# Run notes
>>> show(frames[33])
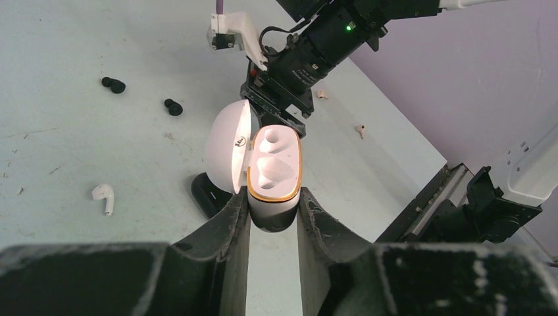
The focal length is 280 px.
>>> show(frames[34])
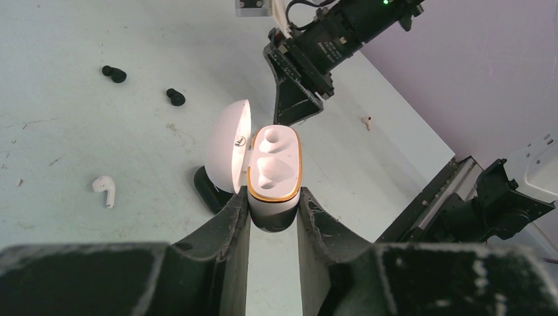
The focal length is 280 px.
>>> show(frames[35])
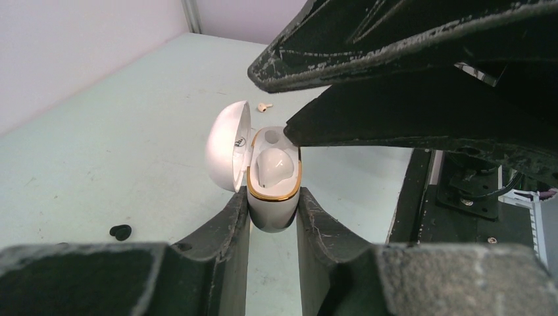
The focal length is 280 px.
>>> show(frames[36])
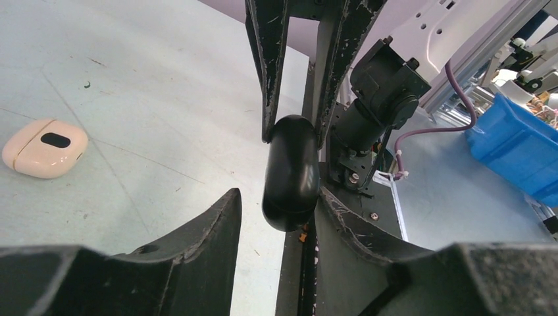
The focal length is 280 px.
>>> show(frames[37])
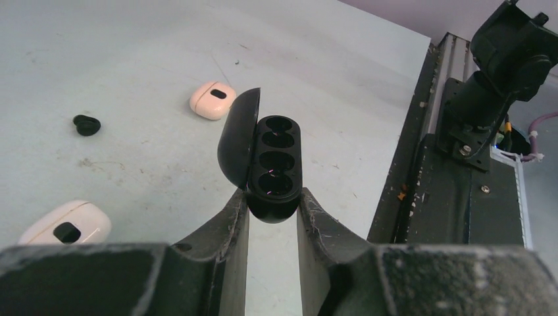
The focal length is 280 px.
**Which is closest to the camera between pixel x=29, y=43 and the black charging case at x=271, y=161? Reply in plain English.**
Should be the black charging case at x=271, y=161.

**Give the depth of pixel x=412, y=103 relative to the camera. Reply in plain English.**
Approximately 44.0 centimeters.

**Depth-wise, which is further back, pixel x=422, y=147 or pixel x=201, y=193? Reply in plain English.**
It would be pixel x=422, y=147.

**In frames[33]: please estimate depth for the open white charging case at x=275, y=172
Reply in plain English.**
The camera is 12.0 centimeters from the open white charging case at x=275, y=172.

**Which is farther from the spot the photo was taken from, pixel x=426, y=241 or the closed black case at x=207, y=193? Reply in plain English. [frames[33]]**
Probably pixel x=426, y=241.

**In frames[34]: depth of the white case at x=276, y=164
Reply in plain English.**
Depth: 12.3 centimeters.

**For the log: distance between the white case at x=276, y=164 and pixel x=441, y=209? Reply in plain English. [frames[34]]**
Close to 49.6 centimeters.

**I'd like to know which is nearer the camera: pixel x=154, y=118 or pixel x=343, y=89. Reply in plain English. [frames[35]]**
Pixel x=343, y=89, I think.

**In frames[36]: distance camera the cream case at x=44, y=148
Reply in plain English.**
The camera is 21.6 centimeters from the cream case at x=44, y=148.

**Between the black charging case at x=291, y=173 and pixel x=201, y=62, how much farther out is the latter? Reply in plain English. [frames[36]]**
Looks like 30.5 centimeters.

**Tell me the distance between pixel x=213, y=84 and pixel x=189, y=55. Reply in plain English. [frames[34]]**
My estimate is 6.4 centimeters.

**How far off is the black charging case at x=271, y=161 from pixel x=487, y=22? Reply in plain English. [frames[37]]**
They're about 36.4 centimeters apart.

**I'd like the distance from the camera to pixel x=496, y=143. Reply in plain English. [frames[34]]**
It's about 66.8 centimeters away.

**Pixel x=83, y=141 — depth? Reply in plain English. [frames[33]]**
It's roughly 30.3 centimeters from the lens.

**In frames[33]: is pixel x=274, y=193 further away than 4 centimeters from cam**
yes

